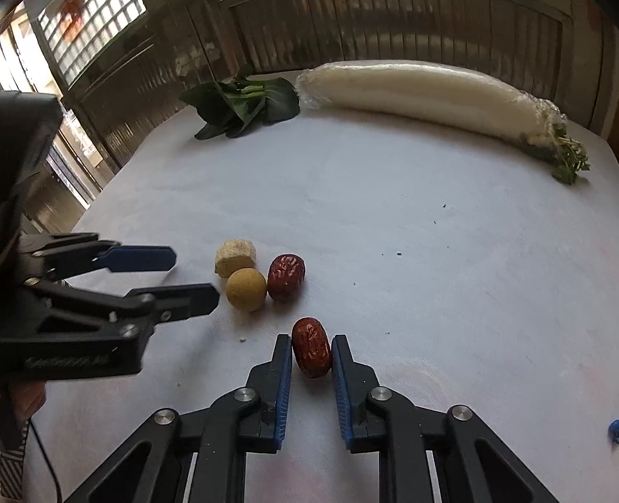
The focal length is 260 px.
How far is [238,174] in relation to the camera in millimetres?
245

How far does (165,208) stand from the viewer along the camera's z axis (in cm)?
24.5

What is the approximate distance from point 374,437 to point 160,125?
632 millimetres

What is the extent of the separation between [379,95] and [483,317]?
0.24 m

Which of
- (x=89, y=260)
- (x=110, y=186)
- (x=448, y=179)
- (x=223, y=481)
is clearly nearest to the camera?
(x=223, y=481)

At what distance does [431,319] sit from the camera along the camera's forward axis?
127 millimetres

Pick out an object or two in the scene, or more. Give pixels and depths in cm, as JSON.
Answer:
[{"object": "worktop", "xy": [433, 251], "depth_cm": 15.1}, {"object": "round fruit", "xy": [246, 289], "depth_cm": 13.9}, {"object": "date", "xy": [311, 347], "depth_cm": 11.1}]

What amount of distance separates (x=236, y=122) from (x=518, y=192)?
12.99 inches

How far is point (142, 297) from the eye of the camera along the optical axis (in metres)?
0.10

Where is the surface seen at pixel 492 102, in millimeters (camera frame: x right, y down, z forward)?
(175, -150, 180)

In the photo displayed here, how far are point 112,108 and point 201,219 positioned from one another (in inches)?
34.52

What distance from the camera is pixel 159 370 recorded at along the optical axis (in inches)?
5.45

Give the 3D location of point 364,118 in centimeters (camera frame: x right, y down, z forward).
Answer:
(6.1, -15.1, 26.6)

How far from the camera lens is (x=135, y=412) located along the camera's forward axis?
0.12 meters

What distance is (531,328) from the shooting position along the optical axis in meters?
0.11

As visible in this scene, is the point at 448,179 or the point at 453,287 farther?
the point at 448,179

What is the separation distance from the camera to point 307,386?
120mm

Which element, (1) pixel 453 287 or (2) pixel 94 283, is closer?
(1) pixel 453 287
